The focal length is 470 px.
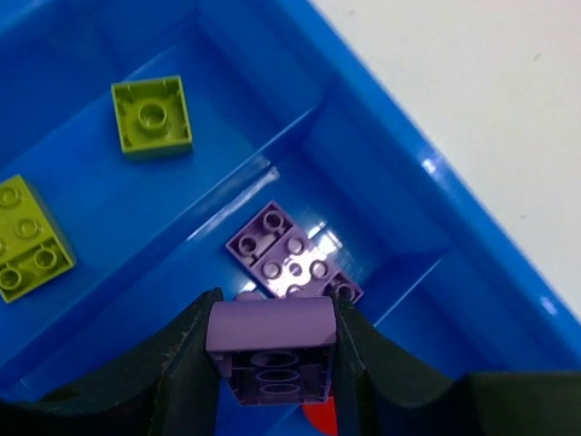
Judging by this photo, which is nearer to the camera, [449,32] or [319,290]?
[319,290]

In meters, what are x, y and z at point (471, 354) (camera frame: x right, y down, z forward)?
(0.094, 0.071, 0.240)

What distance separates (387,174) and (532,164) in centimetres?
13.1

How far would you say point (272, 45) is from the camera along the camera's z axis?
0.631ft

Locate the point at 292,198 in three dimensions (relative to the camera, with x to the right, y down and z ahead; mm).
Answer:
(1, -10, 242)

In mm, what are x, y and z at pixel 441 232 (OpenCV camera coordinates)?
(61, 6, 189)

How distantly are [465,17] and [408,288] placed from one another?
0.177m

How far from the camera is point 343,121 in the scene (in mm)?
191

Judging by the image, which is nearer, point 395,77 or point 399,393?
point 399,393

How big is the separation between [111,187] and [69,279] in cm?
4.7

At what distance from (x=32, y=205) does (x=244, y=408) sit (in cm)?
13.0

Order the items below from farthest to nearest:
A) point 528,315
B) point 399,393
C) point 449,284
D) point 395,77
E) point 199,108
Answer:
point 395,77 → point 199,108 → point 449,284 → point 528,315 → point 399,393

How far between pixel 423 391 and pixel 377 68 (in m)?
0.227

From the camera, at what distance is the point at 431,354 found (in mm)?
241

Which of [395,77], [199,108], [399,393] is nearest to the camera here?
[399,393]

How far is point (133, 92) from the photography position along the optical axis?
0.719 feet

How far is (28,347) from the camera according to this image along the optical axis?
7.37 inches

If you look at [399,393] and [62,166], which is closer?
[399,393]

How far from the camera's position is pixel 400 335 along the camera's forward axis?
0.240 metres

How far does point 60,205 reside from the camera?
223 mm

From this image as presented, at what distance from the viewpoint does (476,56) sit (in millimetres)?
279

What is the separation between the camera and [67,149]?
8.93 inches

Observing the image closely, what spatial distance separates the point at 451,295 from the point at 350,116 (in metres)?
0.099
